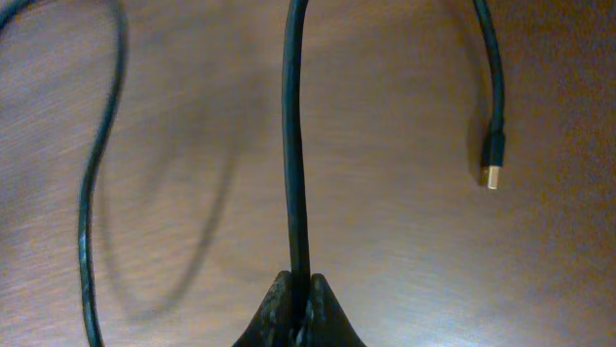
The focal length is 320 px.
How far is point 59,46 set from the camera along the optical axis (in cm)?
21.3

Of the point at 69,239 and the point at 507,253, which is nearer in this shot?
the point at 507,253

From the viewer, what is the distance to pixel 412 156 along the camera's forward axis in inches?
7.50

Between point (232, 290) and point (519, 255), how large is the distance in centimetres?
17.1

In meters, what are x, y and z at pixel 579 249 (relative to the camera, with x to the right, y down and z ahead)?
(0.155, 0.043, 0.181)

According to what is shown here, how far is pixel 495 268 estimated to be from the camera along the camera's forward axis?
0.601 ft

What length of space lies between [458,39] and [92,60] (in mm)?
239

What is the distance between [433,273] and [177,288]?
0.513 feet

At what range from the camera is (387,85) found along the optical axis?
194 millimetres

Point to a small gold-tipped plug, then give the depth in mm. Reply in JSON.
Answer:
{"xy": [493, 164], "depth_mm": 183}

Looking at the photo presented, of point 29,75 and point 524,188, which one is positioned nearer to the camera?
point 524,188

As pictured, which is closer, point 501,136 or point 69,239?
point 501,136

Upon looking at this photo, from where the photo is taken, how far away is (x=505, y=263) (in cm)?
18.3

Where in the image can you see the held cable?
(293, 144)

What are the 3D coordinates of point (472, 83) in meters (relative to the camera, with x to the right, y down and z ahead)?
(0.099, -0.054, 0.190)

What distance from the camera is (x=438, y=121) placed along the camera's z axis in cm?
19.0

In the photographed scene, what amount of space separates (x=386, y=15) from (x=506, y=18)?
7.2 cm

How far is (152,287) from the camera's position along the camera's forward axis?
0.20m

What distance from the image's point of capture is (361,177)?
19.2 cm
